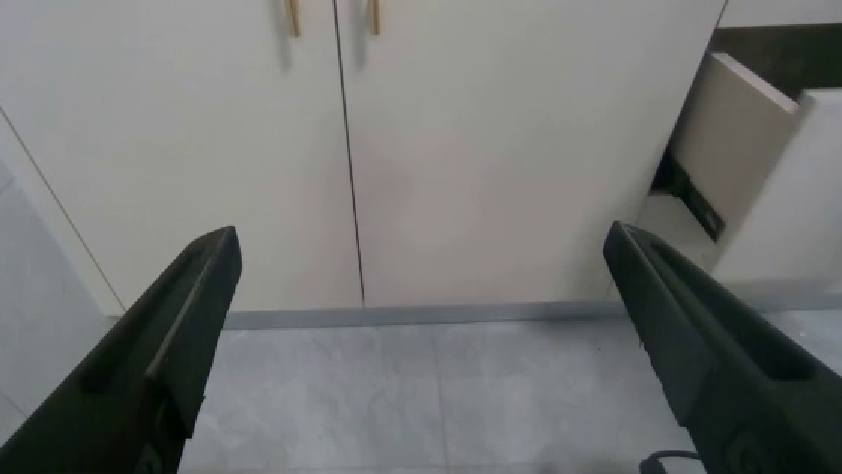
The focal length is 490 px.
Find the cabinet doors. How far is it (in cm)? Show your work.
Location: (511, 122)
Opposite edges: (352, 145), (663, 145)
Size in the image = 663 − 352 = 311 px
Real size ≈ 40.7 cm
Distance from the camera = focal length × real size / size in the image = 490 × 40.7 / 311 = 64.1 cm
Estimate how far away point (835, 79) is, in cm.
57.9
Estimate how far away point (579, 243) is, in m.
0.76
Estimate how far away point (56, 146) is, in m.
0.57
